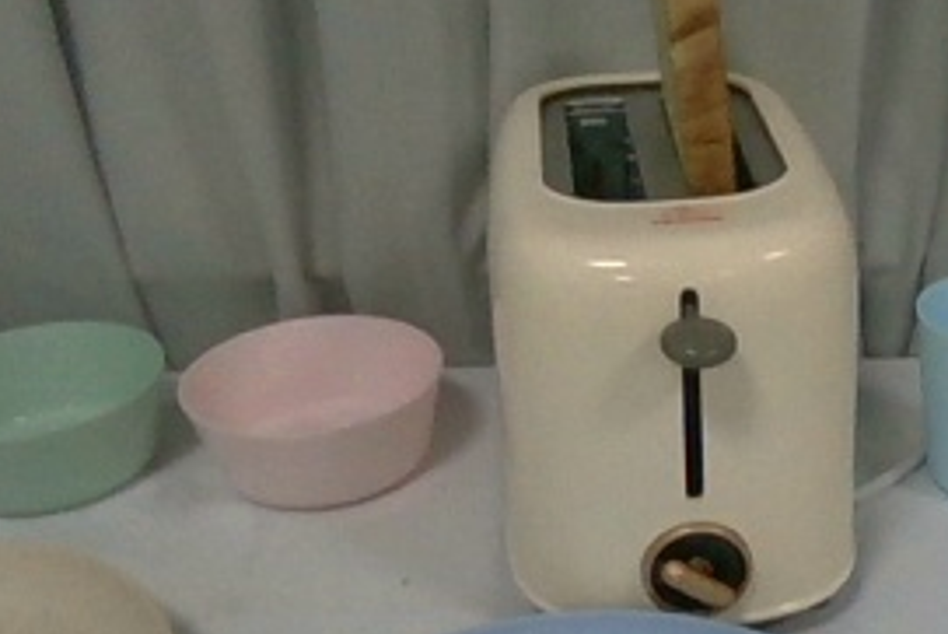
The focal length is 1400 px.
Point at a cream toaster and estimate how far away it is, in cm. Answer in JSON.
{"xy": [676, 327], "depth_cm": 44.7}
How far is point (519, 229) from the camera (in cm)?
46.9
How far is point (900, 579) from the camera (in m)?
0.561
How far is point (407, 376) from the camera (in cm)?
66.3
